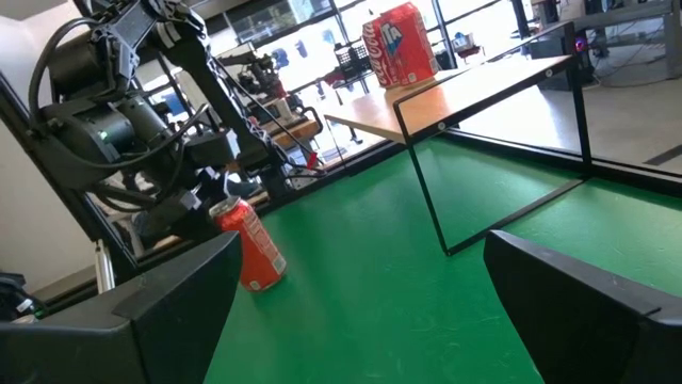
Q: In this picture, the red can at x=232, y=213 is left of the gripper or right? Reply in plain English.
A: It's left for the red can at x=232, y=213.
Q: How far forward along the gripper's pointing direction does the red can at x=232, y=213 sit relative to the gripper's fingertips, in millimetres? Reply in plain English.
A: I'd say 302 mm.
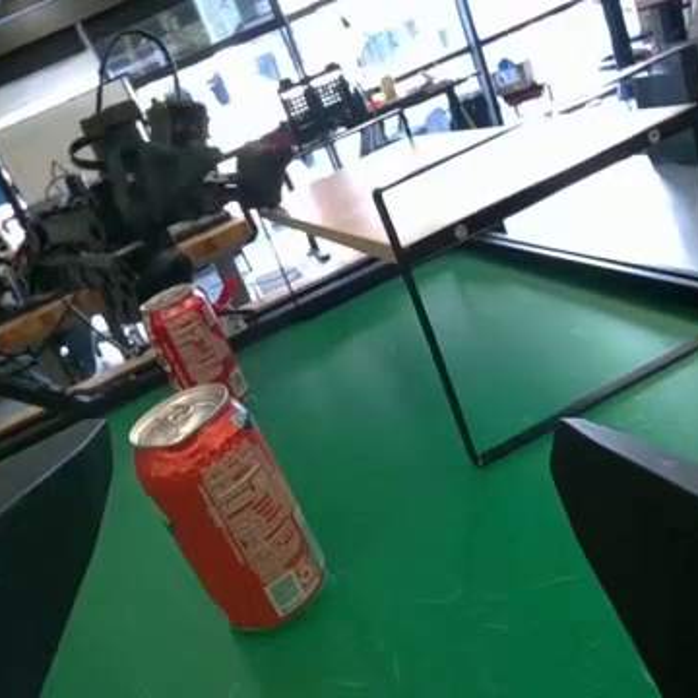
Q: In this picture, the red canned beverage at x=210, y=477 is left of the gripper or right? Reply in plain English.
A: It's left for the red canned beverage at x=210, y=477.
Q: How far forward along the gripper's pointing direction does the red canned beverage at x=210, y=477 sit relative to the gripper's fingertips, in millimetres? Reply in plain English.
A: I'd say 166 mm.
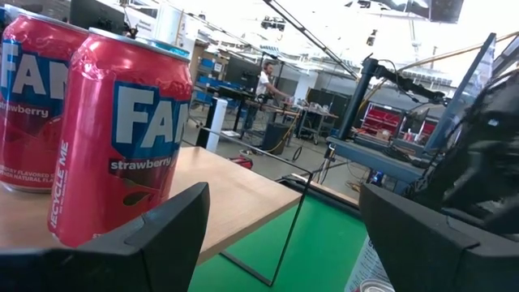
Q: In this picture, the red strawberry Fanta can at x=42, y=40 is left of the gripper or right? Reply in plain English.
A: It's left for the red strawberry Fanta can at x=42, y=40.
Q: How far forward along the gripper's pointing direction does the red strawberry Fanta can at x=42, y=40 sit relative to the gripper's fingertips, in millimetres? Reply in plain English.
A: I'd say 82 mm.
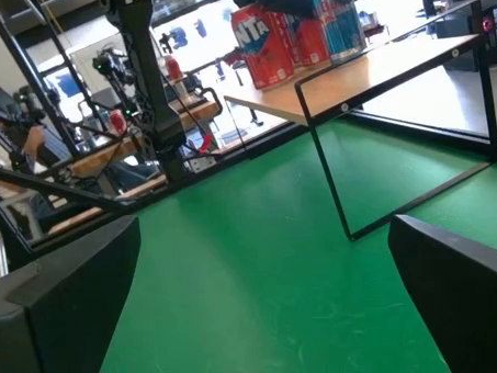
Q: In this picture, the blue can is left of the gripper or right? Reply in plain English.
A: It's right for the blue can.
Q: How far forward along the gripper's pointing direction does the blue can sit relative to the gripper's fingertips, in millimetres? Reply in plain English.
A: I'd say 418 mm.
